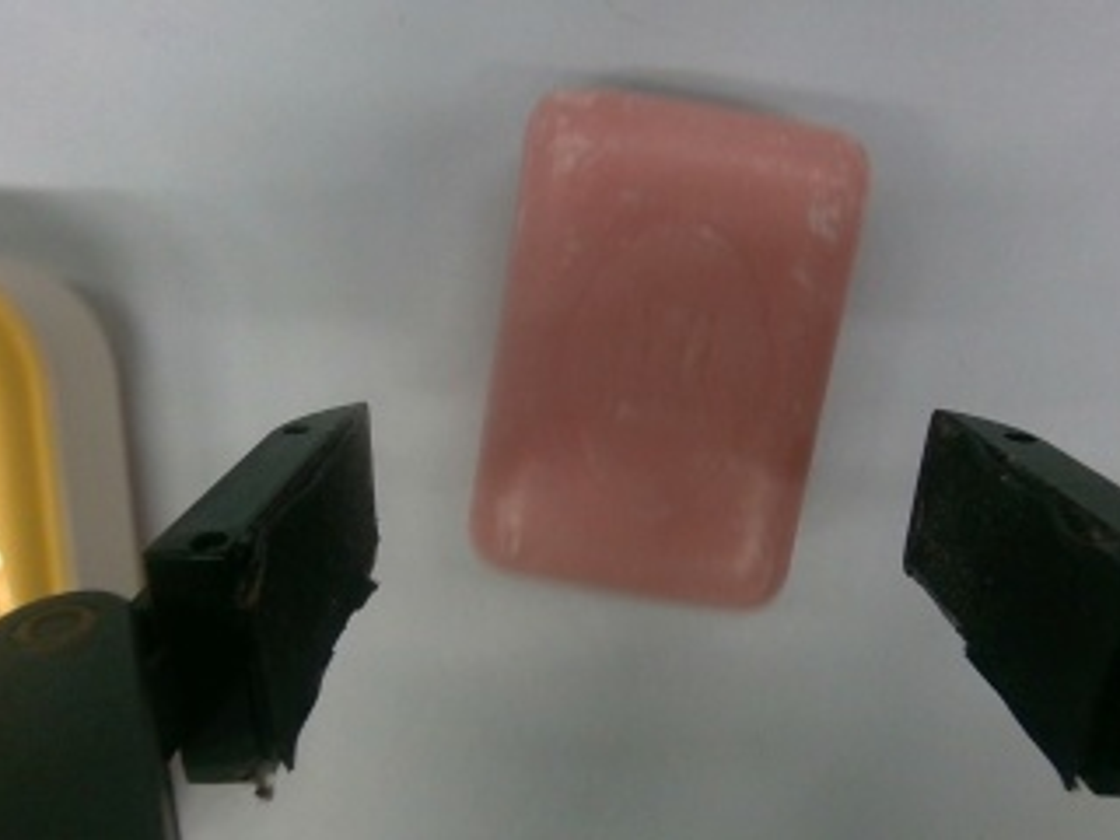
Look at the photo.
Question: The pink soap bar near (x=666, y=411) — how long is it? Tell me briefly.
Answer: Maybe 7.6 centimeters.

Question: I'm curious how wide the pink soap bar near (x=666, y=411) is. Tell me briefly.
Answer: 5.1 centimeters, roughly.

